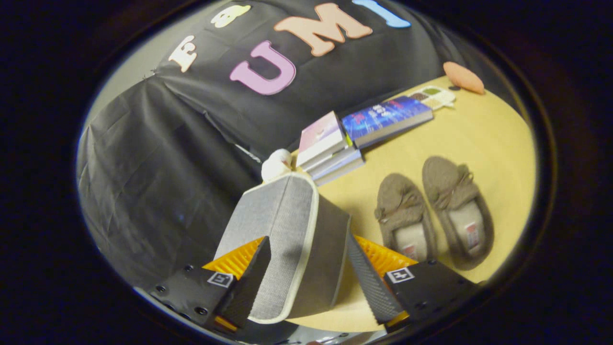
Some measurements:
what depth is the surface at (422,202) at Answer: About 18.8 centimetres
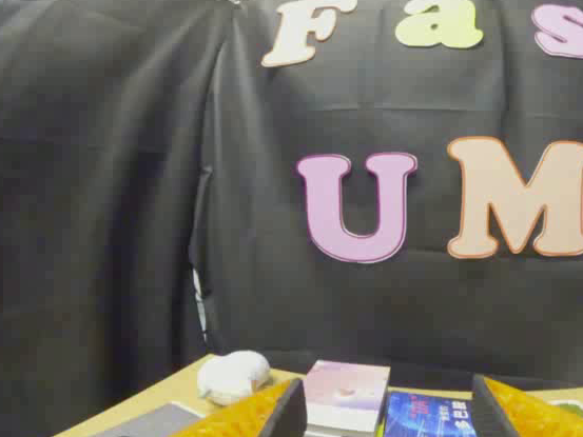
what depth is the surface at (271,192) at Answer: About 97.8 centimetres
